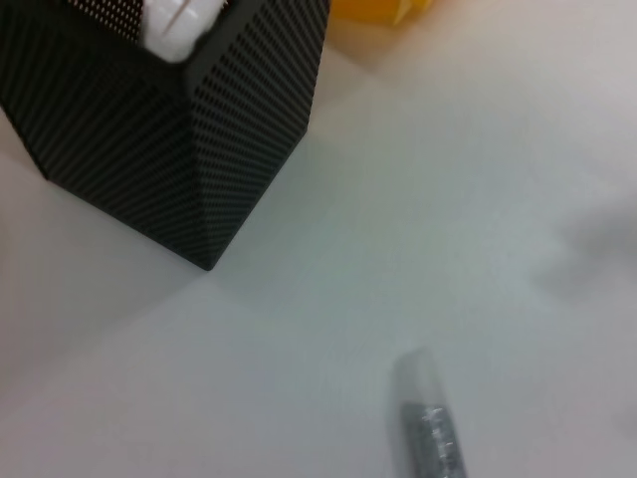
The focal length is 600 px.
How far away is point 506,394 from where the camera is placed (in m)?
0.21

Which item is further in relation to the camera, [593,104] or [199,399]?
[593,104]

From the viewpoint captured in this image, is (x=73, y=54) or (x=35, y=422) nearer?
(x=73, y=54)

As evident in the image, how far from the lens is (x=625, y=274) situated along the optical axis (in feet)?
0.76

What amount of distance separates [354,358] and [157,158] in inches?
3.79

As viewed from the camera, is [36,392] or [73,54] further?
[36,392]

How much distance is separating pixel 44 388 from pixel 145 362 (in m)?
0.03

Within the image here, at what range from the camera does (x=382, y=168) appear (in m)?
0.24

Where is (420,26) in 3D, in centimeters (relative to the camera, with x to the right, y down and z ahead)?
(4.8, -9.5, 26.9)

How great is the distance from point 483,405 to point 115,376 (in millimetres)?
121

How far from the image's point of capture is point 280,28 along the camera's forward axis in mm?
152

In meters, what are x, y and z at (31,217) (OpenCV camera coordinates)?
(-0.098, -0.008, 0.214)

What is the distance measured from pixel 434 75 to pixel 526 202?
67mm

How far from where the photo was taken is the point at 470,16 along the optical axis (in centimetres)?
27.4

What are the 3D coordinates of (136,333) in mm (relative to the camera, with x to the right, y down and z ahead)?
(-58, 30, 202)

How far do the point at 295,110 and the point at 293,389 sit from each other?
9.4 centimetres

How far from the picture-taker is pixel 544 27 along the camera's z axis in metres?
0.28

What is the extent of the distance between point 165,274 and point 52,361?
0.04 m

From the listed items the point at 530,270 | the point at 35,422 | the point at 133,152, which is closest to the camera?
the point at 133,152

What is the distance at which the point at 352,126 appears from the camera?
24.4cm

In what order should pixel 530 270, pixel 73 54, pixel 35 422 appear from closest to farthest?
pixel 73 54, pixel 35 422, pixel 530 270

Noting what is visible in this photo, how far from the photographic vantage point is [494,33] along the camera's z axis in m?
0.27

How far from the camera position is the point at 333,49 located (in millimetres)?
259
